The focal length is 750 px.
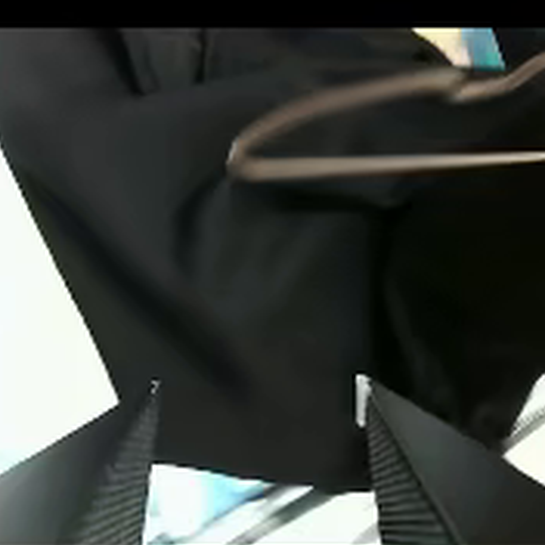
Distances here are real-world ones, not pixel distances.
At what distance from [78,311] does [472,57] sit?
352 millimetres

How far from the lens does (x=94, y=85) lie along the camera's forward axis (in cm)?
40.7

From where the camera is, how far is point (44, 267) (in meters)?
0.424

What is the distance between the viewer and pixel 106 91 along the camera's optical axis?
41.1cm

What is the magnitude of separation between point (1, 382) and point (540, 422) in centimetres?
41.2

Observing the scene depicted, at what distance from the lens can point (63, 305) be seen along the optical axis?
0.424 m

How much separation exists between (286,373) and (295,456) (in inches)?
2.19

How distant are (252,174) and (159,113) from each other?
6.5 centimetres

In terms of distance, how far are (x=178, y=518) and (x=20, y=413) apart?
11.6 cm

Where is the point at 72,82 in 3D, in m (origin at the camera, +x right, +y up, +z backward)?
(-0.108, 0.103, -0.401)

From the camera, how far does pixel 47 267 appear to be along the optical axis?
424mm

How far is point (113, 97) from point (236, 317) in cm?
14.2

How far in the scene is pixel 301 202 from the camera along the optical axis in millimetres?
463

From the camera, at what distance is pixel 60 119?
397 millimetres

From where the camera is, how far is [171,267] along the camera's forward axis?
1.372 ft

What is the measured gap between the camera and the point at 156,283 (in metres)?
0.417

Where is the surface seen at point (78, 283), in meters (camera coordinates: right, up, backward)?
(-0.110, -0.006, -0.419)

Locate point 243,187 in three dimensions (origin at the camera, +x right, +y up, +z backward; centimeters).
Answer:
(-1.7, 5.0, -44.2)
